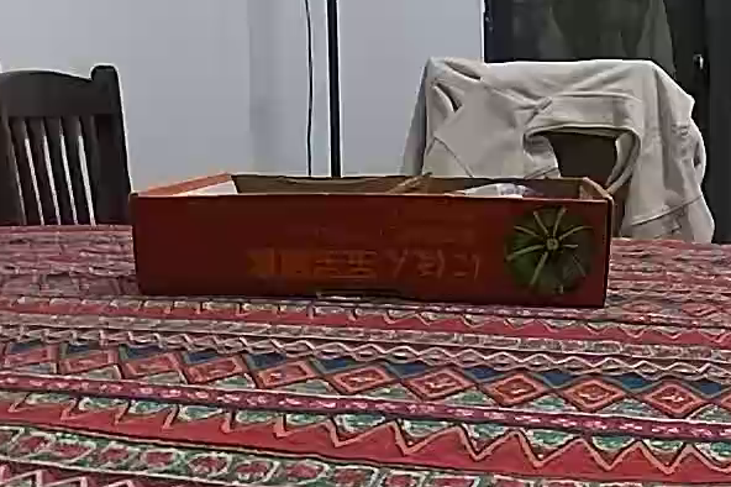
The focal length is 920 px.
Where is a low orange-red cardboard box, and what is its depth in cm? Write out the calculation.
Location: (373, 251)
Edges: (130, 236), (611, 244)
Size in pixels = √((611 - 130)² + (244 - 236)²) = 481 px
True size ≈ 32.9 cm
Depth = focal length · true size / size in pixels = 920 · 32.9 / 481 = 62.9 cm
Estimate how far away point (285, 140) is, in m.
2.30
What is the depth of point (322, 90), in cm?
221.4
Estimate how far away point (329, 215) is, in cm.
60.2
